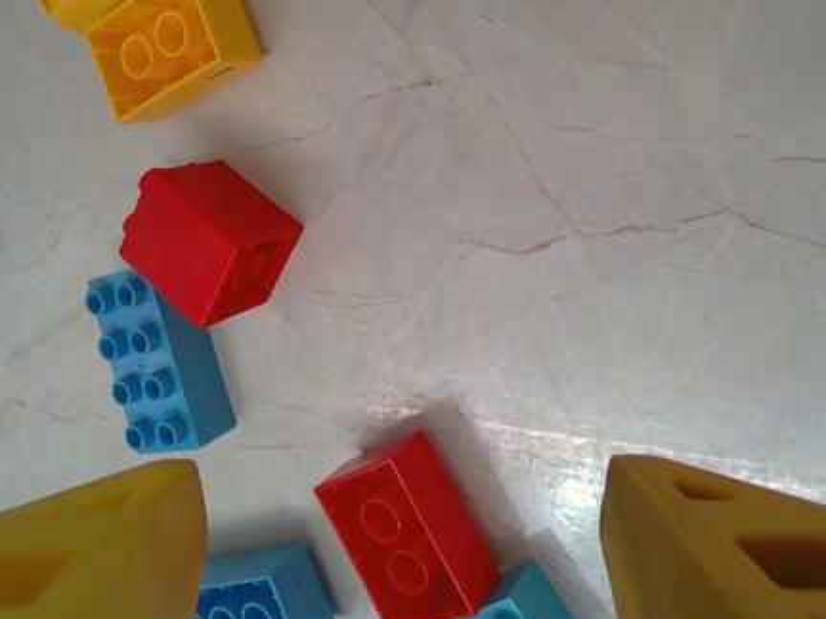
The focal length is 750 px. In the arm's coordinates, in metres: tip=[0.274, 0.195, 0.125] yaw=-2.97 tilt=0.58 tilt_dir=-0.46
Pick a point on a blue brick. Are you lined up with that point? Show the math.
Blue brick: pixel (159, 362)
Going straight down, the gripper lands at: (607, 300)
Gap right in the image ≈ -0.141 m
Gap up in the image ≈ -0.031 m
Image right, in the arm's axes = (cos(yaw), sin(yaw)) = (cos(-2.97), sin(-2.97)) = (-0.985, -0.171)
Image up, in the arm's axes = (-sin(yaw), cos(yaw)) = (0.171, -0.985)
Move = gap right × image right + gap up × image up = -0.141 × (-0.985, -0.171) + (-0.031) × (0.171, -0.985) = (0.134, 0.055) m
Target = tip + move = (0.274, 0.195) + (0.134, 0.055) = (0.408, 0.250) m
Distance to move = √(0.134² + 0.055²) = 0.145 m
Lined up (within 0.02 m)? 0.145 ≥ 0.02, so no
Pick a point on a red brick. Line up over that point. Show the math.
Red brick: pixel (217, 239)
Going straight down, the gripper lands at: (607, 300)
Gap right in the image ≈ -0.100 m
Gap up in the image ≈ 0.014 m
Image right, in the arm's axes = (cos(yaw), sin(yaw)) = (cos(-2.97), sin(-2.97)) = (-0.985, -0.171)
Image up, in the arm's axes = (-sin(yaw), cos(yaw)) = (0.171, -0.985)
Move = gap right × image right + gap up × image up = -0.100 × (-0.985, -0.171) + 0.014 × (0.171, -0.985) = (0.101, 0.003) m
Target = tip + move = (0.274, 0.195) + (0.101, 0.003) = (0.375, 0.198) m
Distance to move = √(0.101² + 0.003²) = 0.101 m
Lined up before moving (within 0.02 m)? 0.101 ≥ 0.02, so no
